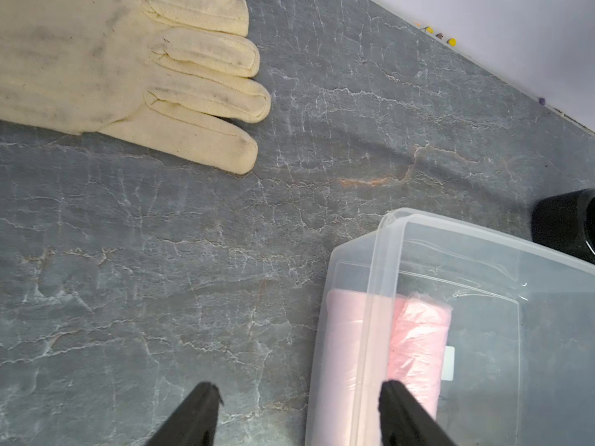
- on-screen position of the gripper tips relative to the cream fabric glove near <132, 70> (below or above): Below.
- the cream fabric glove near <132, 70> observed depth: 188 millimetres.
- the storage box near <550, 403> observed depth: 321 millimetres.
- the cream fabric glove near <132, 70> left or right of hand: Left.
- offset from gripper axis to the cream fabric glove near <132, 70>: Left 110 millimetres / up 101 millimetres.
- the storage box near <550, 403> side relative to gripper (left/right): Right.
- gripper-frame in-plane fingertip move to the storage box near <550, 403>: Right 303 millimetres / down 216 millimetres.
